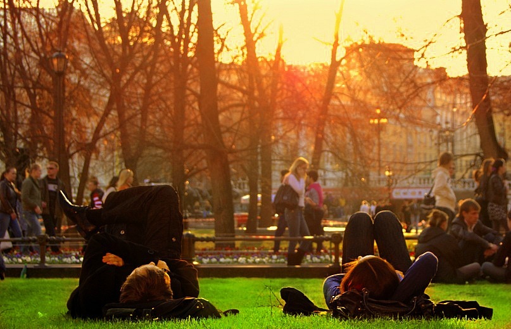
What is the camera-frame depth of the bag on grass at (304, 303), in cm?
755.1
